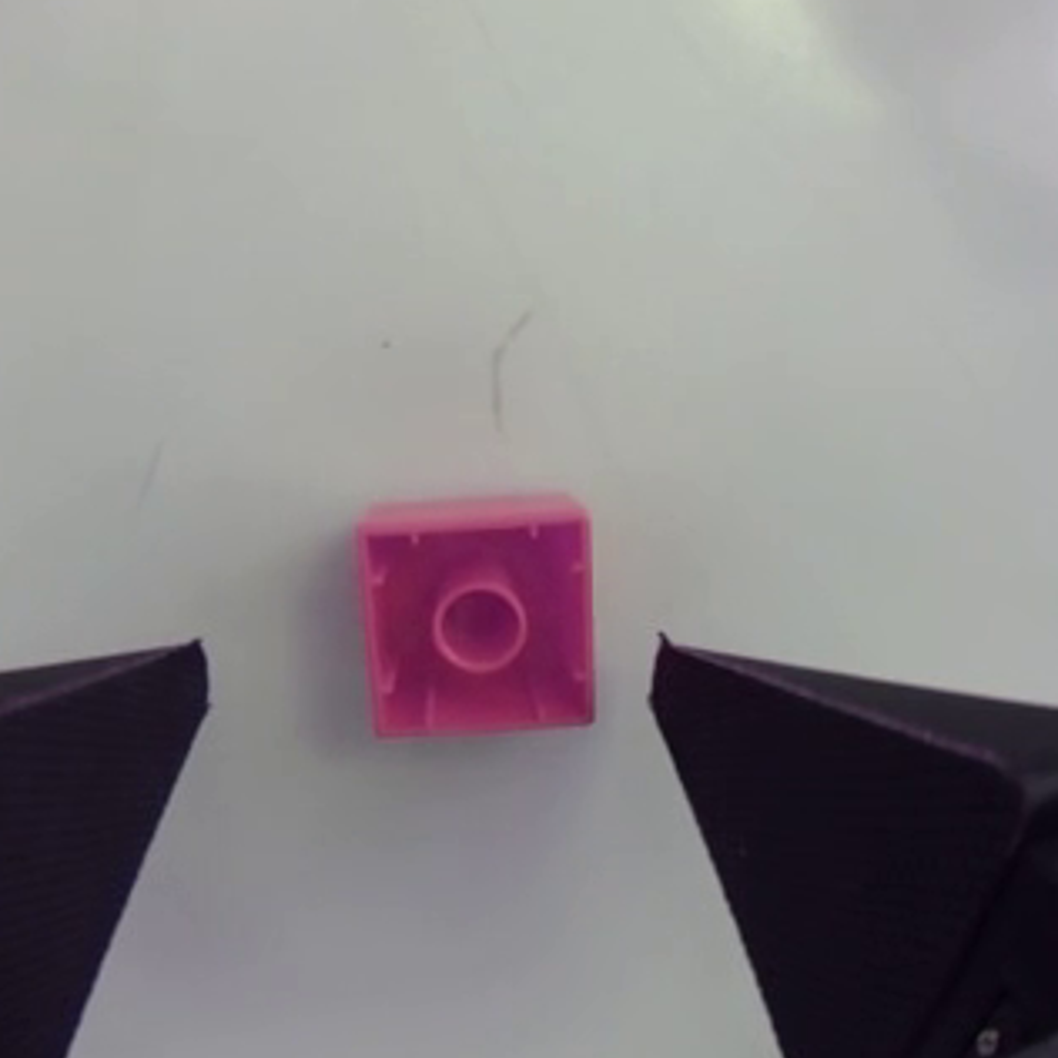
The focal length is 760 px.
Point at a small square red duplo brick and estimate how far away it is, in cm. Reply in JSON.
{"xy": [477, 560], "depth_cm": 10.4}
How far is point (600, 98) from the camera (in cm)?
11.5
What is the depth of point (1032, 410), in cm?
11.8
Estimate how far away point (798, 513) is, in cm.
12.2
